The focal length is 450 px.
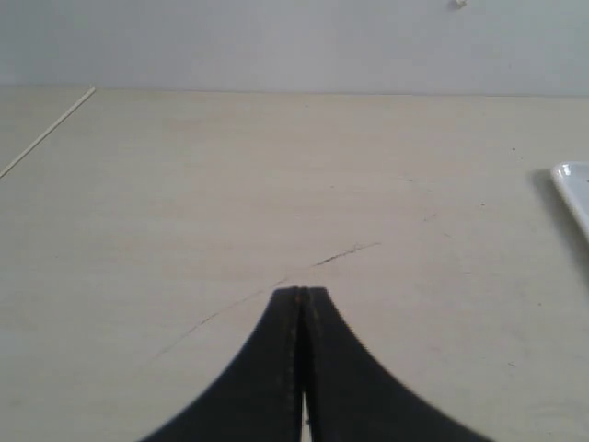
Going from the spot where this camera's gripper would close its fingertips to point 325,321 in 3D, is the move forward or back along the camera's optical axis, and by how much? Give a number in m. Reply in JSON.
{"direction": "back", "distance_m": 0.024}

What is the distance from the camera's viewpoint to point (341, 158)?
0.521 meters

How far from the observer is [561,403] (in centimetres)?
27.4

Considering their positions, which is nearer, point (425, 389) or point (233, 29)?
point (425, 389)

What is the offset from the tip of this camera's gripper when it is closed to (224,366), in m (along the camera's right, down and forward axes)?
(-0.047, 0.078, 0.180)

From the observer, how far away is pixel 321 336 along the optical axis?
0.294 feet

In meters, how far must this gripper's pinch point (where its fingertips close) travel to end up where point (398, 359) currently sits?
0.207

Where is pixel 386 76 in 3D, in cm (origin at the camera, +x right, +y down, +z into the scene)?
(13.7, -18.0, 66.0)

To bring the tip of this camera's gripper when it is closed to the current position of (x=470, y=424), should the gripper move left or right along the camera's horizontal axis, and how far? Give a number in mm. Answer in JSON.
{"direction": "right", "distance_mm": 101}

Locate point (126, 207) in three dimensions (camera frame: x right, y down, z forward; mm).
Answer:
(-164, 7, 449)

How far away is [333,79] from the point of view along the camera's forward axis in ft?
2.188

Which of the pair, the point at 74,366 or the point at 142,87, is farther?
the point at 142,87

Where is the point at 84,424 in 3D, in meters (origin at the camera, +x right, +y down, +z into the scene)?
(-0.123, 0.132, 0.270)

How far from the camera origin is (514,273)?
36.3cm

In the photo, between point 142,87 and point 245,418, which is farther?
point 142,87

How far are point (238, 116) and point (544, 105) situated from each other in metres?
0.419

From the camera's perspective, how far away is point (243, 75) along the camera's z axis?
26.46 inches

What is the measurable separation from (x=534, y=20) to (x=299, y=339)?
2.145 ft

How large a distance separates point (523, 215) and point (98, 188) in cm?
42.3

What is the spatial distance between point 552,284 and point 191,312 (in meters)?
0.276

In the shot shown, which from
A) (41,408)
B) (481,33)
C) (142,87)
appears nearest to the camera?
(41,408)

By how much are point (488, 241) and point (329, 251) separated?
138 mm

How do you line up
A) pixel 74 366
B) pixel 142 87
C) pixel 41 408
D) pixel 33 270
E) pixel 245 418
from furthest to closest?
pixel 142 87 > pixel 33 270 > pixel 74 366 > pixel 41 408 > pixel 245 418

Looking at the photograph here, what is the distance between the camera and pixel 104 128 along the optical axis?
1.950 ft

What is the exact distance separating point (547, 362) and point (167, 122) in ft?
1.640

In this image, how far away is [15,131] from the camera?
0.591 m

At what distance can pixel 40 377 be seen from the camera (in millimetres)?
297
